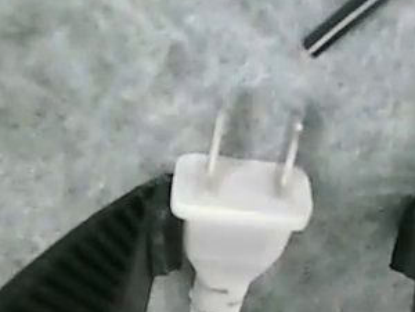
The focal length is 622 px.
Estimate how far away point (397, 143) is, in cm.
11.3
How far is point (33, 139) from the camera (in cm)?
11.2
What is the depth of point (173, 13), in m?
0.102
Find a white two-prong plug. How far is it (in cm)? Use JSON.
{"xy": [238, 197], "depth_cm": 10.8}
